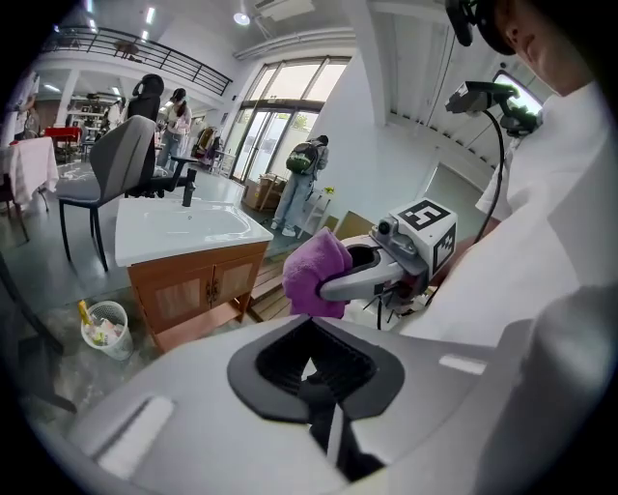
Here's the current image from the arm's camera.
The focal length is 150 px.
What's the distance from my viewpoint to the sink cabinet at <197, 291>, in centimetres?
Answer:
It's roughly 49.9 centimetres from the lens.
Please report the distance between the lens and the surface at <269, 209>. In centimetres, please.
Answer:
Approximately 289.8 centimetres.
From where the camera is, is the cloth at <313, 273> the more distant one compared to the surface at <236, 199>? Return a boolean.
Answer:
false
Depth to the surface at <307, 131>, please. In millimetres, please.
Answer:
3159 millimetres or so.
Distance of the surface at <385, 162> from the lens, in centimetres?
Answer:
Depth: 218.6 centimetres.
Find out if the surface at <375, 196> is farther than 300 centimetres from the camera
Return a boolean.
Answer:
false
